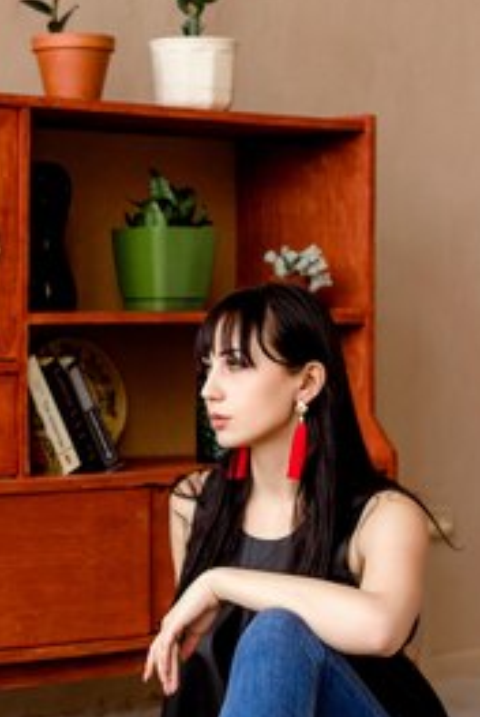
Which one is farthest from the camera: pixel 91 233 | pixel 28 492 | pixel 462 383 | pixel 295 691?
pixel 462 383

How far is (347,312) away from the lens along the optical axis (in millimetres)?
4928

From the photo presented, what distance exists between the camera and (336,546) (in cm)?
331

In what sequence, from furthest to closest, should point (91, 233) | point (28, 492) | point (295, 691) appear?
point (91, 233) > point (28, 492) > point (295, 691)

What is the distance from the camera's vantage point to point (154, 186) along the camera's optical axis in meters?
4.77

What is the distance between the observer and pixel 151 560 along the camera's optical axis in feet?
14.6

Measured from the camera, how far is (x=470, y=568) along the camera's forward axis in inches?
239

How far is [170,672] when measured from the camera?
3207 millimetres

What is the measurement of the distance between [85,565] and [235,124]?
3.43ft

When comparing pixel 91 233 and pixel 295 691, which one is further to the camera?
pixel 91 233

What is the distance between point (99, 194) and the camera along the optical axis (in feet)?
16.9

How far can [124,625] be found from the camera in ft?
14.5

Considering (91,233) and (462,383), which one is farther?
(462,383)

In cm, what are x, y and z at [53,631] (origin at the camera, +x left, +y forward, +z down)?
(36, 429, 53)

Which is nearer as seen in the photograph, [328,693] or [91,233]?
[328,693]

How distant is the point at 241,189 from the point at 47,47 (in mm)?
896

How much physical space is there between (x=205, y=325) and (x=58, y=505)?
3.28ft

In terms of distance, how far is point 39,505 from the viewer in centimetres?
428

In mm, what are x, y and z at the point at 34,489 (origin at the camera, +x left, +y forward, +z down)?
(395, 4267, 251)

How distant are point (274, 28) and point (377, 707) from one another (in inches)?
107

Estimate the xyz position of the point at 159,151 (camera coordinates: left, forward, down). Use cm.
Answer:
(19, 525, -49)

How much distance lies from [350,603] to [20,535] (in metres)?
1.25

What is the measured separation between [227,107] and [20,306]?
0.75m
